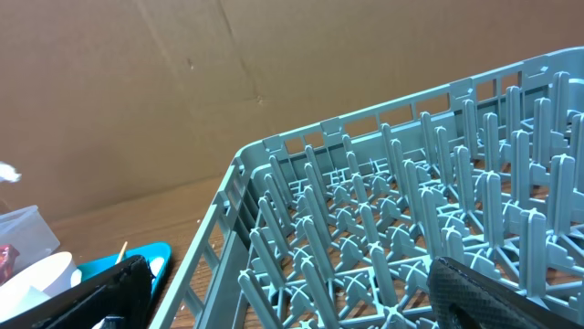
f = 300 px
* **deeper object, the spot at pixel <472, 143> vs the spot at pixel <199, 152>:** the spot at pixel <199, 152>
* **deeper object, the spot at pixel <317, 139> vs the spot at pixel <94, 316>:** the spot at pixel <317, 139>
* **deeper object, the spot at pixel <294, 30> vs the spot at pixel <449, 191>:** the spot at pixel <294, 30>
* **depth at the spot at pixel <132, 225>:** 60.4 centimetres
